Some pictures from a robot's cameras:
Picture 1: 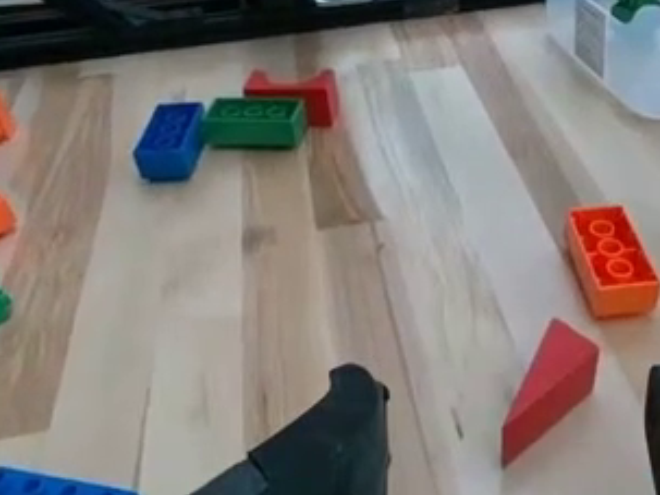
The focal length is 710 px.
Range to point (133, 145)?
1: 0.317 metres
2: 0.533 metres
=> 2
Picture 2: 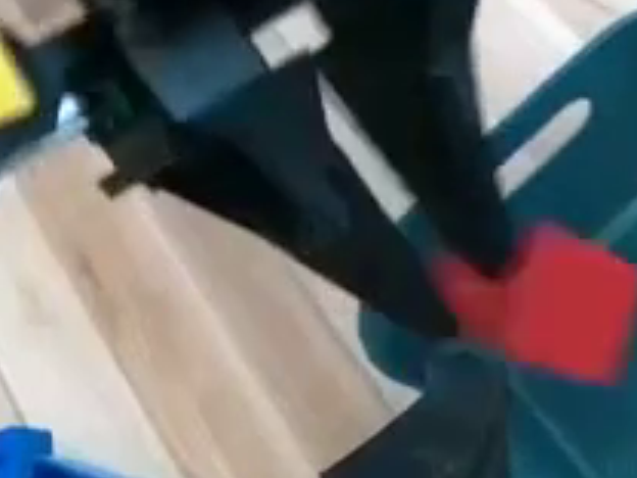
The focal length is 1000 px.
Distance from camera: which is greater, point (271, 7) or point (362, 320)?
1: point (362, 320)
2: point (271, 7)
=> 1
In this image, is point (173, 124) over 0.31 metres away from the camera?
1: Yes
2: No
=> 2
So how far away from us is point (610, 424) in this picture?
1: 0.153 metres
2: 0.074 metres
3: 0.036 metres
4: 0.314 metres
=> 4
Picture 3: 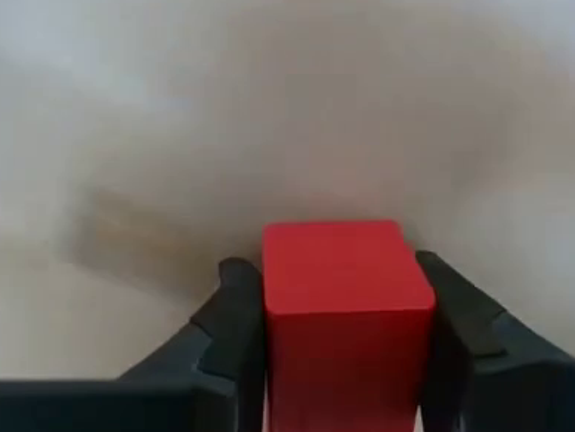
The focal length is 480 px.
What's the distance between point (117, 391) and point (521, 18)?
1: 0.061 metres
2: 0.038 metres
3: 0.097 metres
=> 3
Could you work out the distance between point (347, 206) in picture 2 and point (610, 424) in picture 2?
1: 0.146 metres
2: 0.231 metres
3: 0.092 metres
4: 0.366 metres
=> 1
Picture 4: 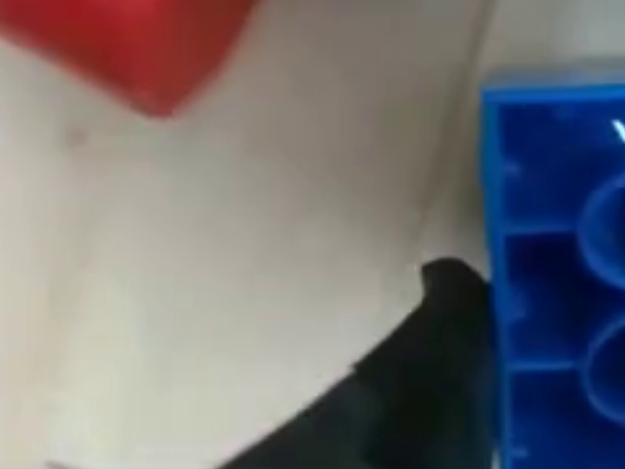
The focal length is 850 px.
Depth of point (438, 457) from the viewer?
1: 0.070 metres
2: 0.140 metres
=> 1
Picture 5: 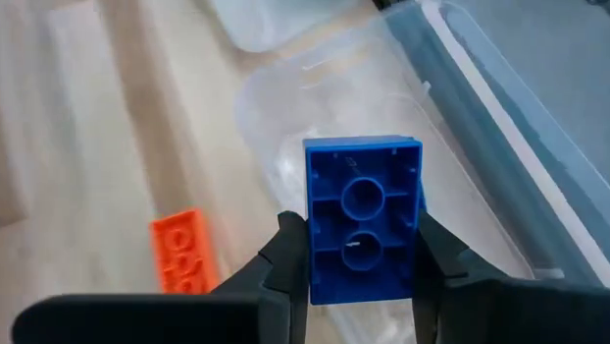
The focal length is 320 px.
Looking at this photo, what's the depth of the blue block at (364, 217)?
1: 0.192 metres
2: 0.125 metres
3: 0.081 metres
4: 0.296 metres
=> 3
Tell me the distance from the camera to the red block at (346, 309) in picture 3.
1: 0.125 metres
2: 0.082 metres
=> 2
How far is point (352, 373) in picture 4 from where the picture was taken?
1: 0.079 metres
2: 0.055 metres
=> 1
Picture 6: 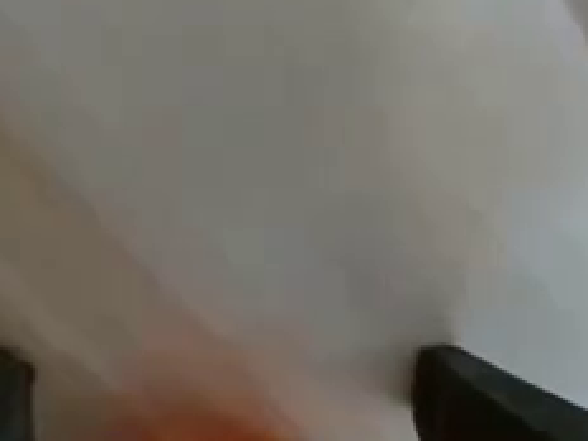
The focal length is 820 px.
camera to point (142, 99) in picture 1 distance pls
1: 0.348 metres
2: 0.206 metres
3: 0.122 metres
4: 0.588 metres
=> 4
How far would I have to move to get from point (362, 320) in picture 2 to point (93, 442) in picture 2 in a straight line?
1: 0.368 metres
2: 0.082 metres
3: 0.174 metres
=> 3
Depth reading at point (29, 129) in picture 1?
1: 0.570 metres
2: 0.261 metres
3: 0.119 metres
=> 1
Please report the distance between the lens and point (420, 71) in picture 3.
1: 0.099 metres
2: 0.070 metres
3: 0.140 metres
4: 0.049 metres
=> 1
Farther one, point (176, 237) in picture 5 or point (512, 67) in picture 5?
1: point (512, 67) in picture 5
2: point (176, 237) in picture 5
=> 1
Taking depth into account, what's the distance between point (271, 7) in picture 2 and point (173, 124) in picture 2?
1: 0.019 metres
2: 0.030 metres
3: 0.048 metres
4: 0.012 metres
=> 2
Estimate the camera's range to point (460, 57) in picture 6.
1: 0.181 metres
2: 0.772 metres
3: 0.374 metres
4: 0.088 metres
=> 4
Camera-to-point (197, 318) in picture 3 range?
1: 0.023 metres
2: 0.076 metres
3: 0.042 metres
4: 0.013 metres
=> 2
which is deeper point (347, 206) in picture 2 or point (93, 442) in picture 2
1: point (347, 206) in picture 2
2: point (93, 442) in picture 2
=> 2
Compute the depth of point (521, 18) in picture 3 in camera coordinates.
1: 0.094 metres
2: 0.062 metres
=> 1
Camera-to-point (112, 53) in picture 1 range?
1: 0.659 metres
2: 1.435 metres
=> 1
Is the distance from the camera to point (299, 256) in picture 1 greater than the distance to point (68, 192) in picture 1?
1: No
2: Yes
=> 1
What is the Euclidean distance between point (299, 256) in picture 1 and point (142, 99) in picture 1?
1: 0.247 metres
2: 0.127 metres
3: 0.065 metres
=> 1
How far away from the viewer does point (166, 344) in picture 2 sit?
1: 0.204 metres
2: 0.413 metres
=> 2
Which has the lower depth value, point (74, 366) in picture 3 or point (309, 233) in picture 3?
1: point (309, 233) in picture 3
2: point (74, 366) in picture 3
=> 1
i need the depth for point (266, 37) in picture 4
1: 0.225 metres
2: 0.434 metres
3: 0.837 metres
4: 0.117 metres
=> 4
